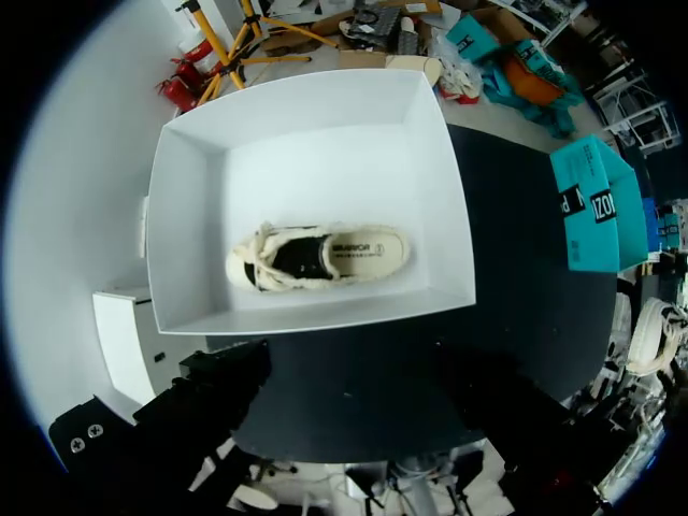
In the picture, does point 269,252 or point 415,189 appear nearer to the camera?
point 269,252

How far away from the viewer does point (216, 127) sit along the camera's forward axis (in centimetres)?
26.3

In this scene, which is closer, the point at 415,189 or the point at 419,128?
the point at 419,128

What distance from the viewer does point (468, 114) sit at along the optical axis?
1080 millimetres

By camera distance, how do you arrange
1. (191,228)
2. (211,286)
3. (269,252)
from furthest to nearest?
1. (211,286)
2. (191,228)
3. (269,252)

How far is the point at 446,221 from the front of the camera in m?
0.251

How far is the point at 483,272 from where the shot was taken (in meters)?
0.347

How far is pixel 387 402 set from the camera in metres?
0.346

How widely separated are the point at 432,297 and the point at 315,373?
22.6 centimetres

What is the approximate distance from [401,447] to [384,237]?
42.3cm

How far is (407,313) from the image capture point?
21.5 cm

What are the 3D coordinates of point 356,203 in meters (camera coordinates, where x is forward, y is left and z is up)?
(0.342, -0.010, 0.092)

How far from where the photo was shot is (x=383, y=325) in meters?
0.345

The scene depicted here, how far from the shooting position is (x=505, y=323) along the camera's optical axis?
34.7cm

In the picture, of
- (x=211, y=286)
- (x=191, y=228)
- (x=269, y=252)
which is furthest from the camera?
(x=211, y=286)

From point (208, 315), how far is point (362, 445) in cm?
38.1

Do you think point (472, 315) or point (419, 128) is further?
point (472, 315)

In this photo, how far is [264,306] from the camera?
1.121 feet

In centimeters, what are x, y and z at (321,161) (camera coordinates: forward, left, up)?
(34.1, 4.5, 16.5)

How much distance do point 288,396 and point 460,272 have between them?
343 millimetres

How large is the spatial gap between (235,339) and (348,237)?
259 millimetres

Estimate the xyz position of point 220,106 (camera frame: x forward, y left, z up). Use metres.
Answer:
(0.221, 0.179, 0.218)

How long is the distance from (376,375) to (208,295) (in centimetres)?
31.8
